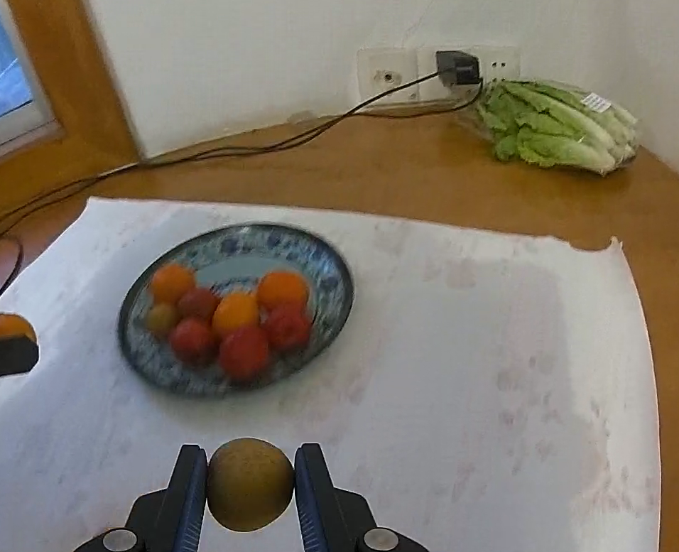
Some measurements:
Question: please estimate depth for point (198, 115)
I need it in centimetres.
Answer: 57.5

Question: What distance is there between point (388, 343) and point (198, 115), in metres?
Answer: 0.458

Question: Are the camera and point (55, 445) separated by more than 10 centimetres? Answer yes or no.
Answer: yes

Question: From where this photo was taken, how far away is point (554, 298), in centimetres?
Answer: 30.8

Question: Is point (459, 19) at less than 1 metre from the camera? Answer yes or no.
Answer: yes

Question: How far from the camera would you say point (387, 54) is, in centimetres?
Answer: 57.6

